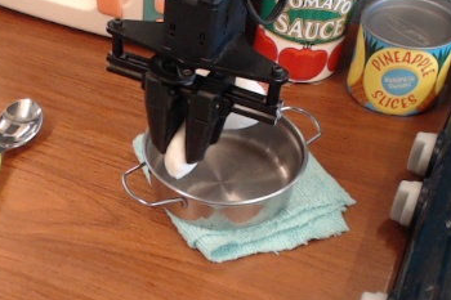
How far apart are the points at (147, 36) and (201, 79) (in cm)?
3.7
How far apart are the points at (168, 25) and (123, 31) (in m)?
0.032
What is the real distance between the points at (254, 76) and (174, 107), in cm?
6.1
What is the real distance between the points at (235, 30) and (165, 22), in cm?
4.2
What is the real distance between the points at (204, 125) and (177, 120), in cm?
3.6
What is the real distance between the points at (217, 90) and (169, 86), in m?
0.028
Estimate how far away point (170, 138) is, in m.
0.454
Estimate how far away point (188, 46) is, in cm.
39.8
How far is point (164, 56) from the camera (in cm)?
42.2
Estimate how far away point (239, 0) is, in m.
0.404
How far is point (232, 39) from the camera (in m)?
0.417
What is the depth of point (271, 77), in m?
0.392
